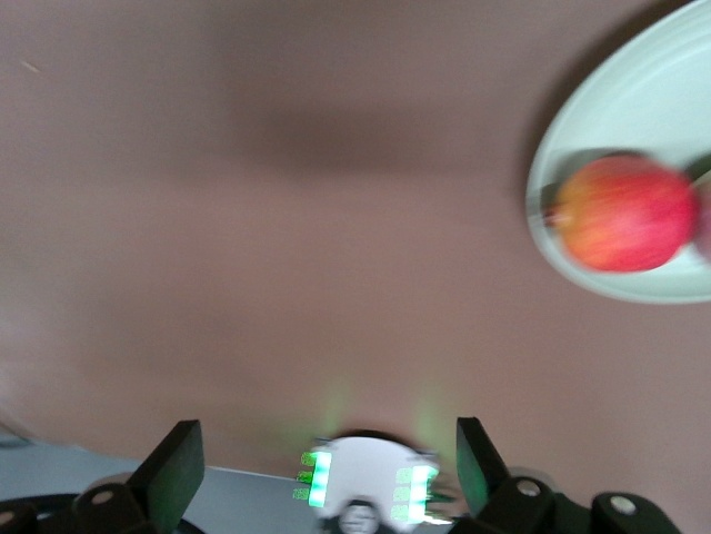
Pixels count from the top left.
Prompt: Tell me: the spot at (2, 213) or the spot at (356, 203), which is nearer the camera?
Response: spot at (356, 203)

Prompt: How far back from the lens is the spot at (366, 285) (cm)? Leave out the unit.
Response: 42.3

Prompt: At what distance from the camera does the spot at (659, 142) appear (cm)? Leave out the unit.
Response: 27.8

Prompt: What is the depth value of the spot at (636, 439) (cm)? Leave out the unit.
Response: 52.1

